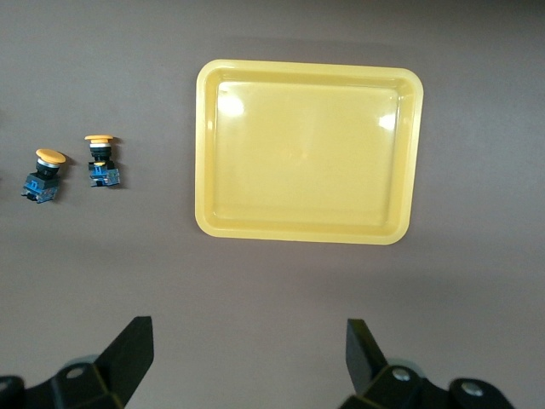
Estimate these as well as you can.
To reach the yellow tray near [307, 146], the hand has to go right.
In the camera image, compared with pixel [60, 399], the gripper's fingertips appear higher.
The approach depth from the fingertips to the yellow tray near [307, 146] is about 0.371 meters.
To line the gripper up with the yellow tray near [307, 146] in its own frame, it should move 0.066 meters to the right and 0.110 meters up.
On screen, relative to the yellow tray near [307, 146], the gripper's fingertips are lower.
